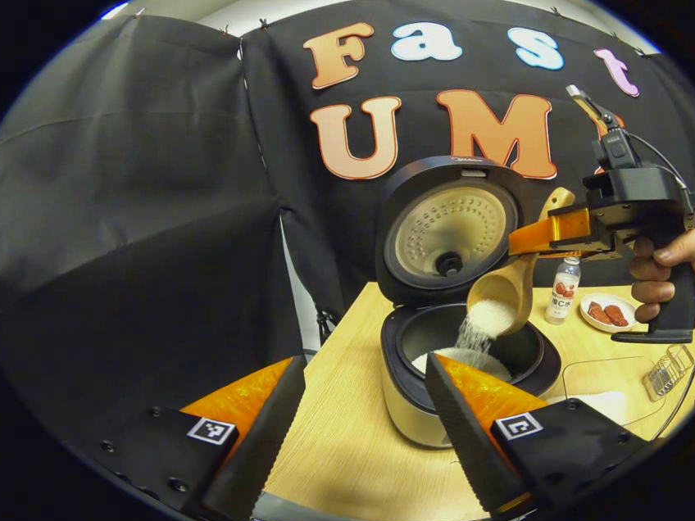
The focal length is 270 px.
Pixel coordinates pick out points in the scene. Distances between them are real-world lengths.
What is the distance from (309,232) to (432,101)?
719mm

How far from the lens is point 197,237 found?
665mm

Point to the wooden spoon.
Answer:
(499, 294)

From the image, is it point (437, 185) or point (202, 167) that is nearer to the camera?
point (437, 185)

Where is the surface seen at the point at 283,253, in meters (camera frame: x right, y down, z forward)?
(-0.269, -0.032, 1.070)

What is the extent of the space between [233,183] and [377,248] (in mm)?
694

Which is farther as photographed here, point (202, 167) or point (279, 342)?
point (279, 342)

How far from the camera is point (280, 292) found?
3.497 ft

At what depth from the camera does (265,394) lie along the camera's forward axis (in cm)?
9.8

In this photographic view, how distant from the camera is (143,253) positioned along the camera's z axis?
0.50m

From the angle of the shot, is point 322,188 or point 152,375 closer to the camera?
point 152,375

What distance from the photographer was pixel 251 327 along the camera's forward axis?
2.965 ft

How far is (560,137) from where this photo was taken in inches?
19.15

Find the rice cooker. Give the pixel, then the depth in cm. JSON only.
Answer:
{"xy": [416, 415], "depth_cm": 24.3}

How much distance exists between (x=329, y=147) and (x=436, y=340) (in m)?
0.77

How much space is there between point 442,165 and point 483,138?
1.736ft

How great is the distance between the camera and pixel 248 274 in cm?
88.5

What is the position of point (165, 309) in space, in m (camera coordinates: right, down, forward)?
(-0.488, 0.152, 0.570)

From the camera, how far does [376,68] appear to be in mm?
625
